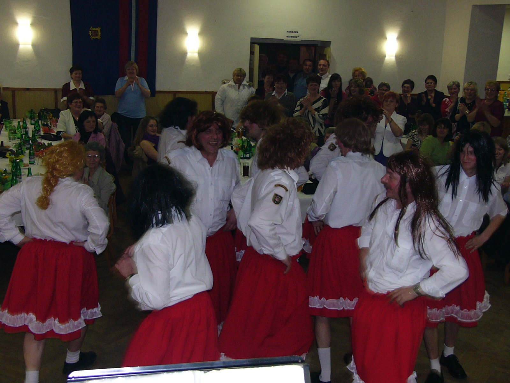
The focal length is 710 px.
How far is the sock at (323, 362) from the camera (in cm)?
478.0
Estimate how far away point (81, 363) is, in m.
4.896
